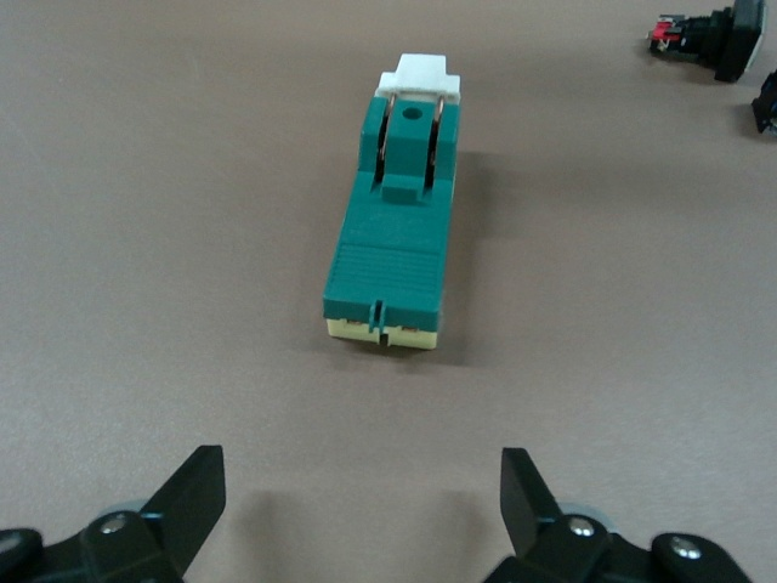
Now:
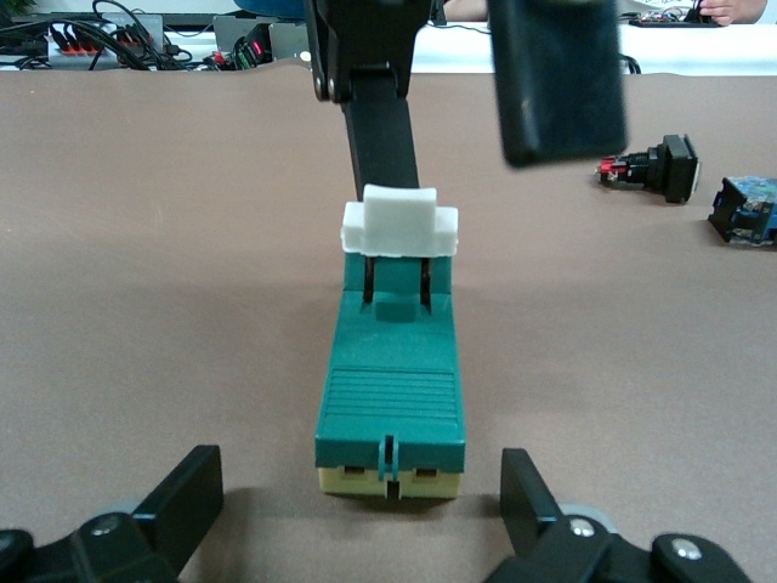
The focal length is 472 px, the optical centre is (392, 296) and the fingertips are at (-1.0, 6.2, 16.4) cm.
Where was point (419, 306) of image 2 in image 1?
[422, 190]
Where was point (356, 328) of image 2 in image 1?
[364, 207]
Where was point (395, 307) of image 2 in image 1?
[400, 190]
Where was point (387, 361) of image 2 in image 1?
[386, 239]
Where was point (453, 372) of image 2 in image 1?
[439, 252]
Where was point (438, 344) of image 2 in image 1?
[432, 227]
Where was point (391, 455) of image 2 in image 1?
[379, 315]
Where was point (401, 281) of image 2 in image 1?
[408, 165]
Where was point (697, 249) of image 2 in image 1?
[725, 139]
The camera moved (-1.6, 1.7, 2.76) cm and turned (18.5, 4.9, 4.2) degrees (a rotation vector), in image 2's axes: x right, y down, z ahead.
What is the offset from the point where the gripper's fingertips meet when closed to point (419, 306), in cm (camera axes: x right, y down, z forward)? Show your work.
Same point in image 1: (422, 190)
Lens distortion: small
Without the rotation = (422, 190) rotated by (-18.5, -4.9, -4.2) degrees = (379, 344)
Disparity in x = 379 − 419 = -40 px
Pixels from centre = 379 − 392 = -13 px
Depth = (focal length × move right − pixels from centre × move ahead) ÷ disparity = (472 × (-1.6) − (-13) × 2.76) ÷ (-40) = (-755.2 − (-35.88)) ÷ (-40) = -719.32 ÷ (-40) = 18.0 cm
Right of the camera = (x − centre x) × depth ÷ focal length = (419 − 392) × 18.0 ÷ 472 = 1.0 cm
Down from the camera = (y − centre y) × depth ÷ focal length = (306 − 296) × 18.0 ÷ 472 = 0.4 cm
Offset = (right, down, depth) − fingertips = (1.0, 0.4, 18.0) − (-1.0, 6.2, 16.4) = (2.0, -5.8, 1.6) cm
If I closed now, would that point be between the fingertips? no
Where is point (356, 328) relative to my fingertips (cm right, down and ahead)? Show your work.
Same point in image 1: (364, 207)
Lens distortion: small
Without the rotation = (364, 207) rotated by (-18.5, -4.9, -4.2) degrees = (322, 364)
Disparity in y = 364 − 328 = 36 px
Pixels from centre = 364 − 296 = 68 px
Depth = (focal length × move down − pixels from centre × move ahead) ÷ disparity = (472 × 1.7 − 68 × 2.76) ÷ 36 = (802.4 − 187.68) ÷ 36 = 614.72 ÷ 36 = 17.1 cm
Right of the camera = (x − centre x) × depth ÷ focal length = (356 − 392) × 17.1 ÷ 472 = -1.3 cm
Down from the camera = (y − centre y) × depth ÷ focal length = (328 − 296) × 17.1 ÷ 472 = 1.2 cm
Offset = (right, down, depth) − fingertips = (-1.3, 1.2, 17.1) − (-1.0, 6.2, 16.4) = (-0.3, -5.0, 0.7) cm
If I closed now, would that point be between the fingertips? no
